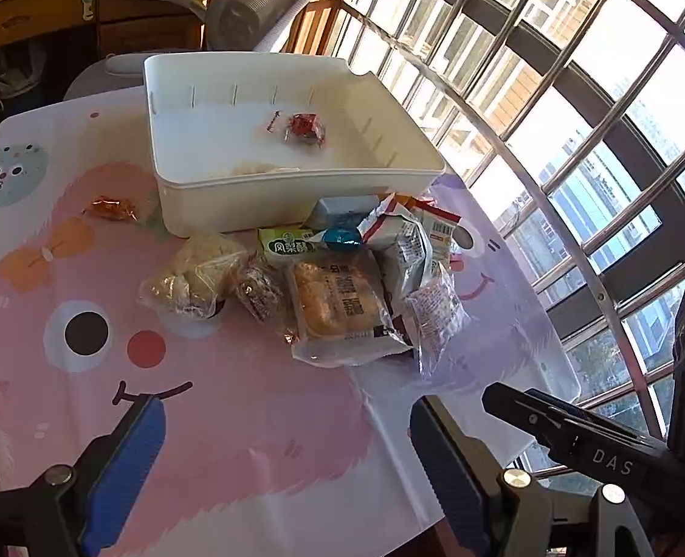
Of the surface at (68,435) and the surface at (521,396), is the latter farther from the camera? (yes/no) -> no
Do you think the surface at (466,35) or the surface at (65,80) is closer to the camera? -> the surface at (466,35)
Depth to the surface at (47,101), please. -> about 100.9 centimeters
